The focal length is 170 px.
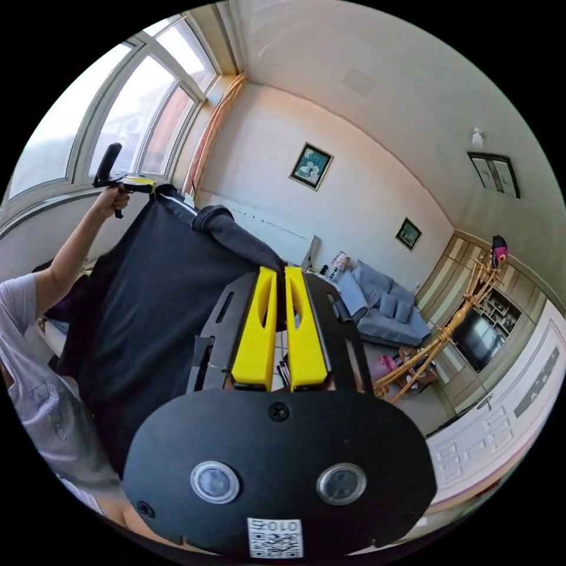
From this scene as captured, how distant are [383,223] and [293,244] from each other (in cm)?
144.4

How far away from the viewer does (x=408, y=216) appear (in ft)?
6.680

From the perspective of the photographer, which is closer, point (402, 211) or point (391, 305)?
point (402, 211)

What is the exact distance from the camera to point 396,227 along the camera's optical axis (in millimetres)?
2156

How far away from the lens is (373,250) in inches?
92.74

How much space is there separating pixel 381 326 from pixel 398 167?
2.301m

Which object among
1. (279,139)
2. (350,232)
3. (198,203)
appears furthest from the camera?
(350,232)

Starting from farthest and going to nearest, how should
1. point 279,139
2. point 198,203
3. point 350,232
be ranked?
point 350,232
point 198,203
point 279,139

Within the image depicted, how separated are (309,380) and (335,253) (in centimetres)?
250.3

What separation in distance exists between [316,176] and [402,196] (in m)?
1.395

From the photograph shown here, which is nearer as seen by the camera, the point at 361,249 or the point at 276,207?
the point at 276,207

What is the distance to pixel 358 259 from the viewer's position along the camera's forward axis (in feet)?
7.924

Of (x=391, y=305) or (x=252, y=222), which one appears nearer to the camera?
(x=252, y=222)

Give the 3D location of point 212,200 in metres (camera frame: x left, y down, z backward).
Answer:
(0.918, -1.159, -1.879)

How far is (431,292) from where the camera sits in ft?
8.332

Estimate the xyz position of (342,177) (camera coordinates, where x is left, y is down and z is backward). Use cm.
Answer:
(-77.9, -145.0, -178.9)

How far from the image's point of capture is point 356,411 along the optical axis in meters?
0.044

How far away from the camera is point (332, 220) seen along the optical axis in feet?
6.937

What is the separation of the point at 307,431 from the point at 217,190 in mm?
2377

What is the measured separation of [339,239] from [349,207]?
47.9cm

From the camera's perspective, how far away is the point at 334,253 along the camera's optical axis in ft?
7.752

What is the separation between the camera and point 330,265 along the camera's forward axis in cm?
246.6

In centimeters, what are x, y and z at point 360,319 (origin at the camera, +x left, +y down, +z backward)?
(-93.5, 37.2, -183.3)
